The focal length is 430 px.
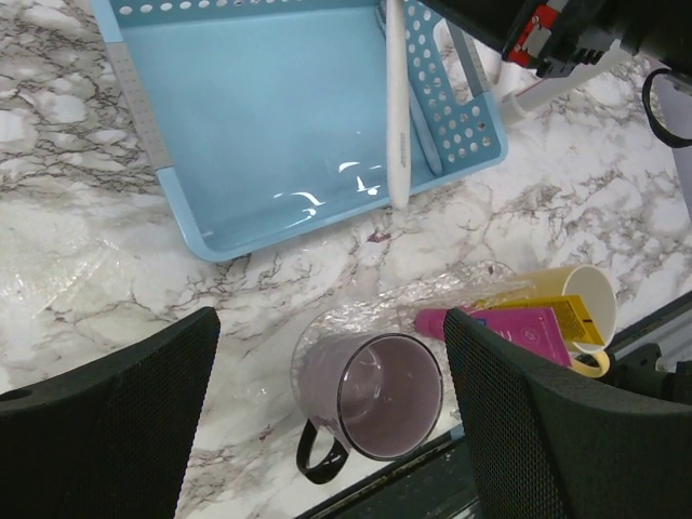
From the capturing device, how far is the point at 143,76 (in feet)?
1.090

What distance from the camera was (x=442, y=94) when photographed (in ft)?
1.392

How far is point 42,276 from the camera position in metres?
0.291

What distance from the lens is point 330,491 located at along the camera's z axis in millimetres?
368

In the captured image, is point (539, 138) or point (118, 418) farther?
point (539, 138)

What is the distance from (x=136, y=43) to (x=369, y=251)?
260 mm

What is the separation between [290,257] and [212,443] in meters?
0.162

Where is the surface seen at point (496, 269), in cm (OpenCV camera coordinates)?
(16.7, 0.6, 48.0)

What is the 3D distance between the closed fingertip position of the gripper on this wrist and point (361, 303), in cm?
25.1

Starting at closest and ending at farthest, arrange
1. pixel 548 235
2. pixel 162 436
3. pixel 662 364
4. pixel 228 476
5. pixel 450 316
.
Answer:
pixel 162 436
pixel 450 316
pixel 228 476
pixel 548 235
pixel 662 364

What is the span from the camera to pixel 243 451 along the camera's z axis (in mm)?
339

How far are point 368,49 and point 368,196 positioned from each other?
155 mm

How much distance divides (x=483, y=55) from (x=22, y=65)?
1.508 ft

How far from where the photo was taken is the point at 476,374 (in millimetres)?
114

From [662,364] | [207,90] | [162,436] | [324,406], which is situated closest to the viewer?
[162,436]

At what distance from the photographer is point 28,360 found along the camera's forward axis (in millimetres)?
283

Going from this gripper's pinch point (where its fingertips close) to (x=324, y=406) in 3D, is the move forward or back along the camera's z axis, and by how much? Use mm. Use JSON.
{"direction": "forward", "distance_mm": 150}

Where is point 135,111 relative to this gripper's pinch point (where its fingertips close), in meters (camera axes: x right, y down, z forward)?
(-0.122, -0.111, 0.103)

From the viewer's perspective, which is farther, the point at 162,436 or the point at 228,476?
the point at 228,476

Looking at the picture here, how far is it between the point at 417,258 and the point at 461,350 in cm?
30.8

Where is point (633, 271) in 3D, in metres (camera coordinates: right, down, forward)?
(0.404, 0.010, 0.598)

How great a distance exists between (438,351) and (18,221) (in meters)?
0.368

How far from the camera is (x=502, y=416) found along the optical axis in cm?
9.5

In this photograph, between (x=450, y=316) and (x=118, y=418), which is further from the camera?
(x=450, y=316)

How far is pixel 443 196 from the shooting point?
1.501ft

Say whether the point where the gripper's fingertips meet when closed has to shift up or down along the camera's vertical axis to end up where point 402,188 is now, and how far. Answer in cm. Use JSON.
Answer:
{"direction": "up", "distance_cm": 5.9}

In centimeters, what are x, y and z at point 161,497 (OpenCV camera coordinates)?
(-4.8, 5.9, 10.6)
